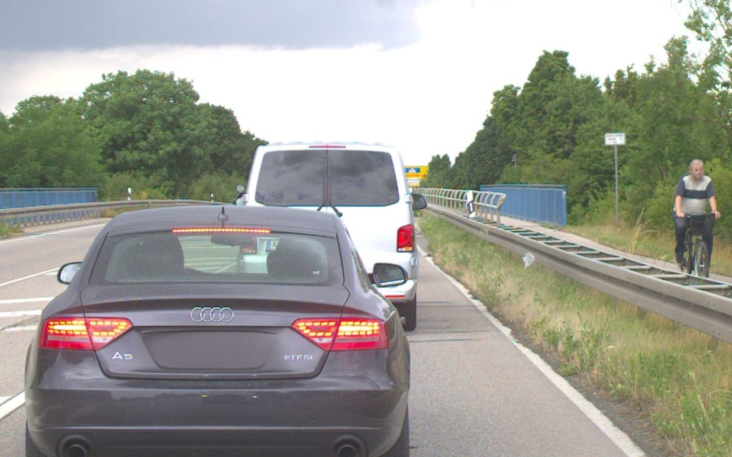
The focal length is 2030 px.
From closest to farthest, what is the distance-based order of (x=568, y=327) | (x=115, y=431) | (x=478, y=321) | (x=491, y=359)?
(x=115, y=431) < (x=491, y=359) < (x=568, y=327) < (x=478, y=321)

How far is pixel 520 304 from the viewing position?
79.1 ft

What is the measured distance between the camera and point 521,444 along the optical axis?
12.0 metres

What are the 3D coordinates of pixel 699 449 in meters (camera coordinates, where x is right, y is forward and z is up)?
(1.81, 11.03, -1.19)

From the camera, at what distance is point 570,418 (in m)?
13.3

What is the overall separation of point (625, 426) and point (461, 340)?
271 inches

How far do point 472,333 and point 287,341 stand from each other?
12.0m

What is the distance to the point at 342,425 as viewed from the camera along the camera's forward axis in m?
8.77

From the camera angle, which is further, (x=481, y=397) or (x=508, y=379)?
(x=508, y=379)

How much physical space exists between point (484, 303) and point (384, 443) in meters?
17.2

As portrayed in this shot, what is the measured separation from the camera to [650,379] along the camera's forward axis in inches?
544

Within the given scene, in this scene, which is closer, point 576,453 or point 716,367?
point 576,453

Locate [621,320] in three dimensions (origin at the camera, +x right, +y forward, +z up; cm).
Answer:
(236, 1880, -85)

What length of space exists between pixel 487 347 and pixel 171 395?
408 inches

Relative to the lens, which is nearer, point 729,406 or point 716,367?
point 729,406

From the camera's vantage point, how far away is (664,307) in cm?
1664

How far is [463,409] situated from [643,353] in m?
2.22

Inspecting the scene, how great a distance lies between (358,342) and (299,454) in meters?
0.55

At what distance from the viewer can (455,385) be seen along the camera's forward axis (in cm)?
1540

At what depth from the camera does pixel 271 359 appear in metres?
8.80

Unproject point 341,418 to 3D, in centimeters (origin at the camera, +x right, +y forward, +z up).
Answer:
(-11, 877, -82)

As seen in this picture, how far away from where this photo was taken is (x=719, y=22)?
3783cm

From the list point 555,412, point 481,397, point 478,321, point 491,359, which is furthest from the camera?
point 478,321
